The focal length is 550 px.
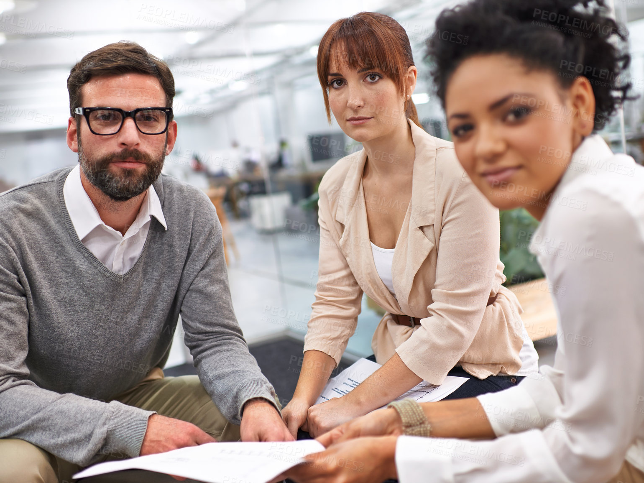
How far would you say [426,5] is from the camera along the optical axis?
2.67m

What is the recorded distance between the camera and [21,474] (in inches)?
47.0

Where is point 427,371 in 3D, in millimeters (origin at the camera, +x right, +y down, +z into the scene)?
(255, 315, 1317)

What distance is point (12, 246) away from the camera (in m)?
1.36

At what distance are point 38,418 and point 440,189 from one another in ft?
3.52

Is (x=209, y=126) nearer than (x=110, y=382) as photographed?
No

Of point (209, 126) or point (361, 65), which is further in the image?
point (209, 126)

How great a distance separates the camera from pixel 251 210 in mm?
4281

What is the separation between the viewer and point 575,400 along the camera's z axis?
0.74 metres

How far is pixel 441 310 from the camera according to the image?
4.29 feet

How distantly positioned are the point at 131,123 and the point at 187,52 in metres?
2.62

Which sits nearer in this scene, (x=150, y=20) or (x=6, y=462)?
(x=6, y=462)

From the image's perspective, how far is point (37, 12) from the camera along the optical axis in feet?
12.0

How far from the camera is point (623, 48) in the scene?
90 cm

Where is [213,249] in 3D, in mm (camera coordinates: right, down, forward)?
(-321, 23, 1621)

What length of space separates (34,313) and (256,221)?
2.93 metres

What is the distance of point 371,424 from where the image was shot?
101 centimetres

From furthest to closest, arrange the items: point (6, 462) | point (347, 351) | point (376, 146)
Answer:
point (347, 351), point (376, 146), point (6, 462)

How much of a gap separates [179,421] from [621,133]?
223 cm

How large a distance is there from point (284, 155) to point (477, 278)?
2703 millimetres

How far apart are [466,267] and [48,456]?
3.50 ft

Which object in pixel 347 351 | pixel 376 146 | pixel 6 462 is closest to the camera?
pixel 6 462

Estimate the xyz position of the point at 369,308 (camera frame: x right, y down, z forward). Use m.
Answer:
(0.29, 0.41, 3.32)
